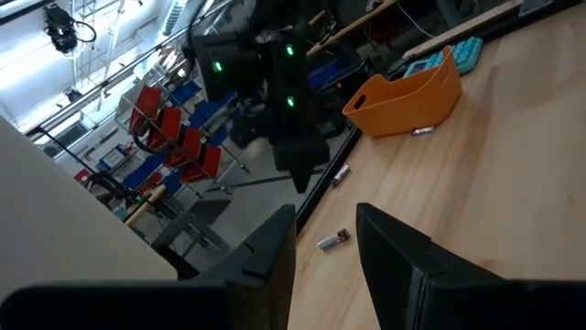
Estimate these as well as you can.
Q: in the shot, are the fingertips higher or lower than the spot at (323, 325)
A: higher
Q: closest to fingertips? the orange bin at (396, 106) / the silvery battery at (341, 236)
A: silvery battery
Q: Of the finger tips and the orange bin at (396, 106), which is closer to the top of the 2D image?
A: the orange bin at (396, 106)
